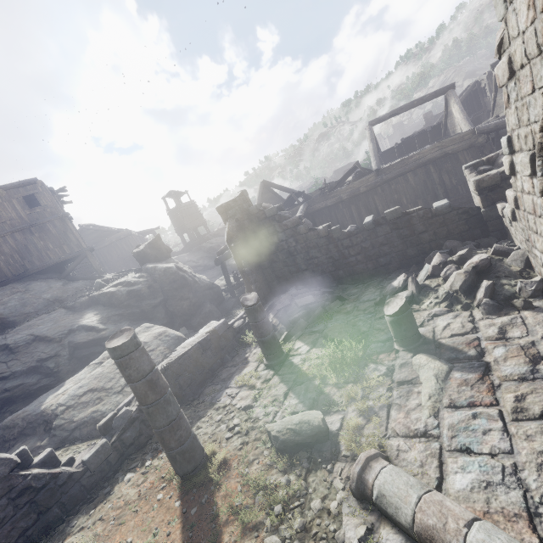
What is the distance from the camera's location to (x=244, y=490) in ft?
15.2

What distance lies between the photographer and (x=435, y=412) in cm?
452

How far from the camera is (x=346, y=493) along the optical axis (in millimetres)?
3980

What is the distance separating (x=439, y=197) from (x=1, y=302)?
1010 inches

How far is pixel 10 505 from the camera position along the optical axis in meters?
4.94

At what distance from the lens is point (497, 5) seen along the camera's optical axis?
408cm

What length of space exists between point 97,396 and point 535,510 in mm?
10621

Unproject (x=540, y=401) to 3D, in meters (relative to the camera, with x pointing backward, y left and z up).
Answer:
(-3.92, -3.87, -1.88)

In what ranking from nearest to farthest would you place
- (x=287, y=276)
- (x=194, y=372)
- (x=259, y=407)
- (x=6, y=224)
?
(x=259, y=407), (x=194, y=372), (x=287, y=276), (x=6, y=224)

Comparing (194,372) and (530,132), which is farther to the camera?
(194,372)

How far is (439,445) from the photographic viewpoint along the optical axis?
402 centimetres

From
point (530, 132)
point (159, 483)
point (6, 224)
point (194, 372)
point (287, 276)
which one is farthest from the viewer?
point (6, 224)

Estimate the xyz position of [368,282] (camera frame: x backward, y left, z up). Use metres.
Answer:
(-11.06, -3.96, -0.47)

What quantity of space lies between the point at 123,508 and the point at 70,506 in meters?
1.47

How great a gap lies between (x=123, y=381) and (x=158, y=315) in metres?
6.75

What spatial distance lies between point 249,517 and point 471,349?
5.01 metres

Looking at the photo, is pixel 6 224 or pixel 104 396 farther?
pixel 6 224

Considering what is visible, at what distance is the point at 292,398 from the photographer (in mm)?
6512

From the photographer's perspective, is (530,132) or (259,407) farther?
(259,407)

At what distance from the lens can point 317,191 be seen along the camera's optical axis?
18188 mm

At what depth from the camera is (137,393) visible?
4832 millimetres

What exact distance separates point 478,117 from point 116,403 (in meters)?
39.4

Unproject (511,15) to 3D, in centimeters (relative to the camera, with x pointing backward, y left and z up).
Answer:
(-389, -343, 367)
